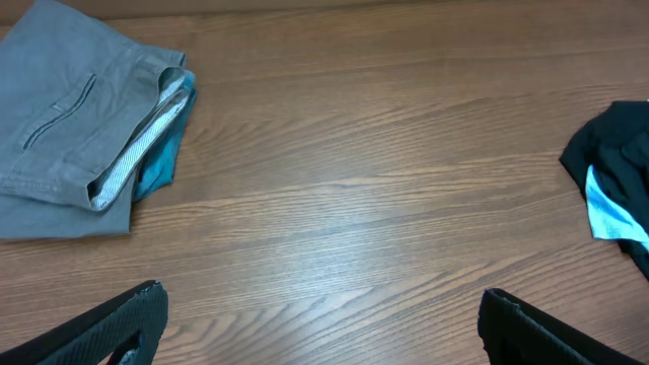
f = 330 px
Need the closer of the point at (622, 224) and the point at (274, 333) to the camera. The point at (274, 333), I think.
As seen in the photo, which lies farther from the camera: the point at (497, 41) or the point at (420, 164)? The point at (497, 41) is more distant.
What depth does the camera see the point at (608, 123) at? 59.1 centimetres or so.
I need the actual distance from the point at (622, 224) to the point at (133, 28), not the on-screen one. ~87.9 centimetres
